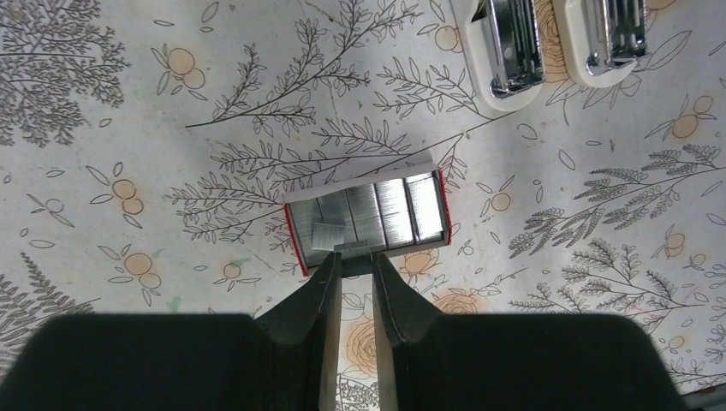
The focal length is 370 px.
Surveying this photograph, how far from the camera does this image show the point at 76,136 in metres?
0.150

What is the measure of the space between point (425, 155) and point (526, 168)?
1.88 inches

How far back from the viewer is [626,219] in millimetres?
182

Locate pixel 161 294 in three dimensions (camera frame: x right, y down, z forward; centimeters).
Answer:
(-9.9, 4.1, 17.8)

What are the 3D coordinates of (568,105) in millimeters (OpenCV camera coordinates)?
(89, -45, 160)

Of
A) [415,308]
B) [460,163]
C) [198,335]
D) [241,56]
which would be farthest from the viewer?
[460,163]

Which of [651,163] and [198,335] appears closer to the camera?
[198,335]

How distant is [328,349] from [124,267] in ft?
0.464

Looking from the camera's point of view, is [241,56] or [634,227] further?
[634,227]

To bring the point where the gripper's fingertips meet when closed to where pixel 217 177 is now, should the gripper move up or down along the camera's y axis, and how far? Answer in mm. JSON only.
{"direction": "up", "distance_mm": 33}

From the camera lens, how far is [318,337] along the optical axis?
64mm

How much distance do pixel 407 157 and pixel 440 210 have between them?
2.7 cm

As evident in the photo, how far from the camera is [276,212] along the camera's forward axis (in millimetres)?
168

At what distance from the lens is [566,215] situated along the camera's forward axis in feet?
0.587

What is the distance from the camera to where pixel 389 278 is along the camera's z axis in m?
0.111

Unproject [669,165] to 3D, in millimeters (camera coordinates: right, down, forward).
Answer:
(145, -21, 173)

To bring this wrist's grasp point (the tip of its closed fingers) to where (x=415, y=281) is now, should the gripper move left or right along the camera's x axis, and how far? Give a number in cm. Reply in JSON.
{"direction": "right", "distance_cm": 2.8}

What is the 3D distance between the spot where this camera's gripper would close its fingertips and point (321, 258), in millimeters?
26

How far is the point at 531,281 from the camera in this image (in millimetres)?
191

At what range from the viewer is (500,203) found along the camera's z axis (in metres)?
0.174

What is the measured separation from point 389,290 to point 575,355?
70 mm

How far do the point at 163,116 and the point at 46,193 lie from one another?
0.063m

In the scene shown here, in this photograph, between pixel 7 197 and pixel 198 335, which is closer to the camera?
pixel 198 335

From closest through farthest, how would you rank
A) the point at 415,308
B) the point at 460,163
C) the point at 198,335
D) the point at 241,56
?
the point at 198,335, the point at 415,308, the point at 241,56, the point at 460,163

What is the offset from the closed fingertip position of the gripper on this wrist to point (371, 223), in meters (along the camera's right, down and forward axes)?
(0.005, -0.013, 0.017)

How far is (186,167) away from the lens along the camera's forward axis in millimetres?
157

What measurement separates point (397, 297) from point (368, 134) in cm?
8.4
